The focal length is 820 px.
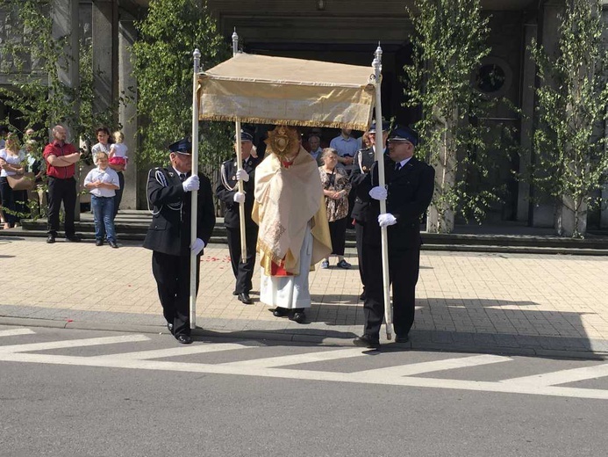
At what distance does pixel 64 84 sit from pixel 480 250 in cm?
762

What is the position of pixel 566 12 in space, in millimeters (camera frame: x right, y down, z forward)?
(4355, -3576, 13648)

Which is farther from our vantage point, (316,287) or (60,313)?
(316,287)

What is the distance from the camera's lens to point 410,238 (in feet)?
24.8

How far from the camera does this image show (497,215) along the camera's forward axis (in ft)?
56.9

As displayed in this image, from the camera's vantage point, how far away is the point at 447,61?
524 inches

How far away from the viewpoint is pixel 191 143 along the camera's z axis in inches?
298

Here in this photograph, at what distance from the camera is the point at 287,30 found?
17844 mm

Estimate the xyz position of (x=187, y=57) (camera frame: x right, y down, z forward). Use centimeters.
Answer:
(-194, -283, 1364)

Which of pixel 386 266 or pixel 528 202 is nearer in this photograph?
pixel 386 266

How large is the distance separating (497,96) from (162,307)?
11510mm

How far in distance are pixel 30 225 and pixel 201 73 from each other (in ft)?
26.4

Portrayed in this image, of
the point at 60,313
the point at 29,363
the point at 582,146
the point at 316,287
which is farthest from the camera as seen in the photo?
the point at 582,146

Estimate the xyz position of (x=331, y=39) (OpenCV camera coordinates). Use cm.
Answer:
(60, -414, 1800)

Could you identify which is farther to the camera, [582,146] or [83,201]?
[83,201]

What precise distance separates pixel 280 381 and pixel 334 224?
4992mm

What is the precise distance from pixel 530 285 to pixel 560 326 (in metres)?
2.27

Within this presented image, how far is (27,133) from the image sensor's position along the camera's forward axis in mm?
14336

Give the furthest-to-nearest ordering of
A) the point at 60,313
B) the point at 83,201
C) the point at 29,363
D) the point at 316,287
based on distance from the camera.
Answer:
the point at 83,201 → the point at 316,287 → the point at 60,313 → the point at 29,363

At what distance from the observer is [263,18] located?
17.5 m

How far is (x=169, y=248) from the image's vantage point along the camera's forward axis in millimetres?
7426

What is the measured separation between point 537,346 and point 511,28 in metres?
11.2

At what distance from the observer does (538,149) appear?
44.5 feet
